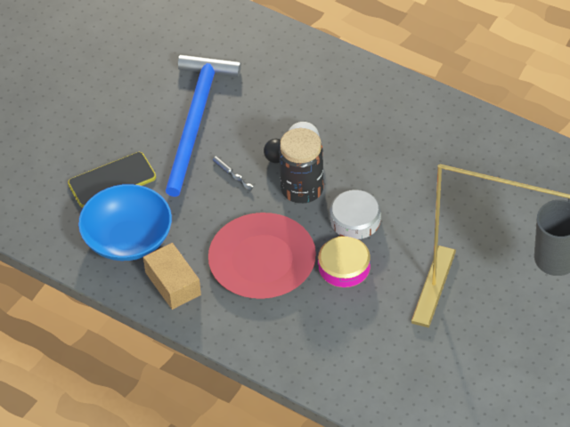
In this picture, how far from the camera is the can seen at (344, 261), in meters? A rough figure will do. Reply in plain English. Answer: In camera coordinates, the can seen at (344, 261) has a depth of 3.2 meters.
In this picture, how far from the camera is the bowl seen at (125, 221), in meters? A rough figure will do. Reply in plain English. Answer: In camera coordinates, the bowl seen at (125, 221) has a depth of 3.3 meters.
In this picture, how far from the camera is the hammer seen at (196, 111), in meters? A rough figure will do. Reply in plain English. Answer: In camera coordinates, the hammer seen at (196, 111) has a depth of 3.4 meters.
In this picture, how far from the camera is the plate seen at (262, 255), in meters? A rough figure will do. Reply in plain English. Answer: In camera coordinates, the plate seen at (262, 255) has a depth of 3.3 meters.
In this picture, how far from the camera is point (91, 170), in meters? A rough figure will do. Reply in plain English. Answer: In camera coordinates, point (91, 170) has a depth of 3.4 meters.
